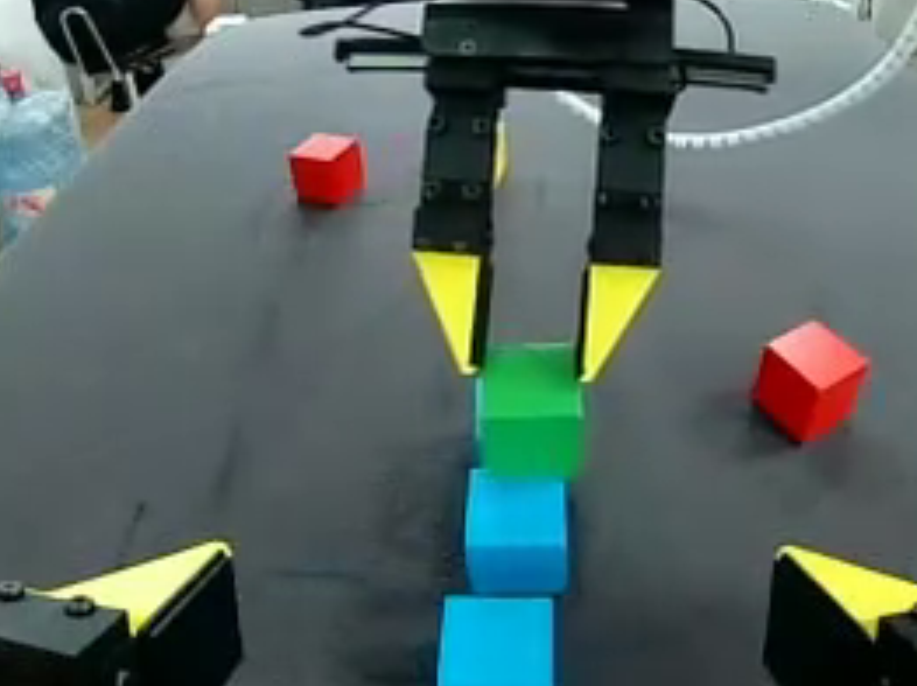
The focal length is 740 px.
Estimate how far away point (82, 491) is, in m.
0.259
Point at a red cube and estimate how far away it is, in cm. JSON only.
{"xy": [810, 379], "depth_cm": 25.0}
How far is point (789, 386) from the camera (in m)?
0.261
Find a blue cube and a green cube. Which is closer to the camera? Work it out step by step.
Blue cube: pixel (502, 642), depth ≈ 18.3 cm
Green cube: pixel (530, 393), depth ≈ 21.6 cm
Depths: 18.3 < 21.6
Answer: blue cube
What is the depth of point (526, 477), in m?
0.226
